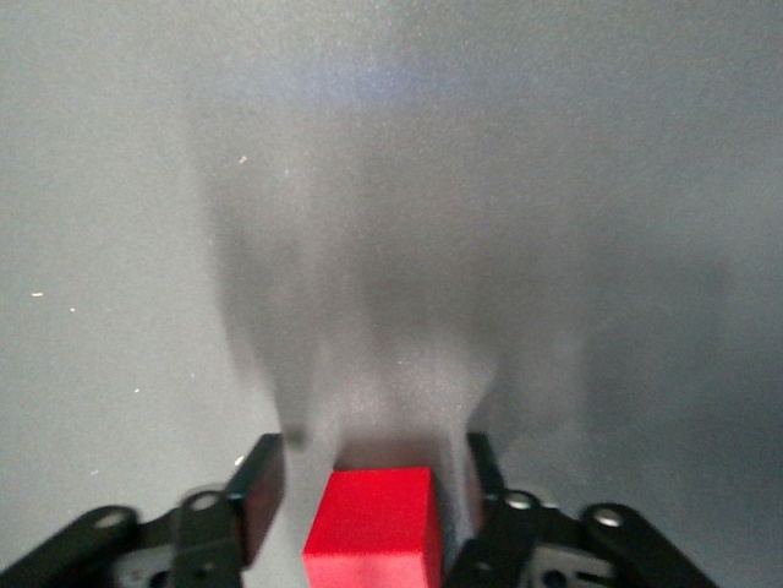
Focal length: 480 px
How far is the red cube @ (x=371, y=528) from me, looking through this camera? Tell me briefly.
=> The distance from the camera to the red cube @ (x=371, y=528) is 12.9 cm.
